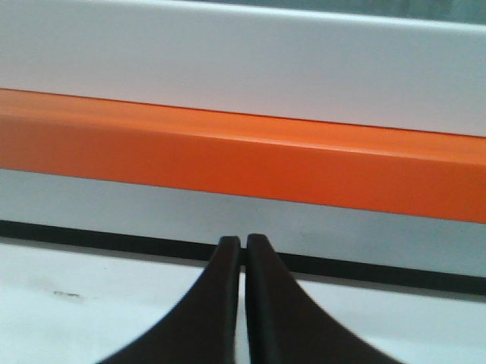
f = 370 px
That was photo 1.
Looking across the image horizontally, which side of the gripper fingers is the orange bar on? right
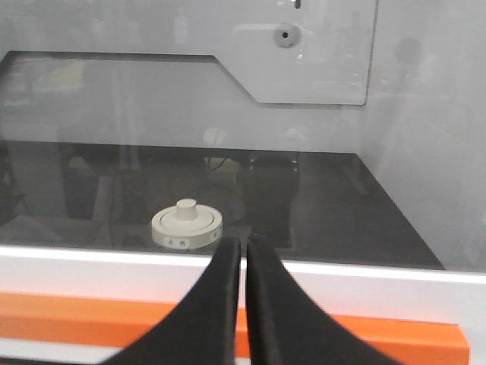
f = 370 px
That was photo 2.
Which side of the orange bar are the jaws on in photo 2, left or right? right
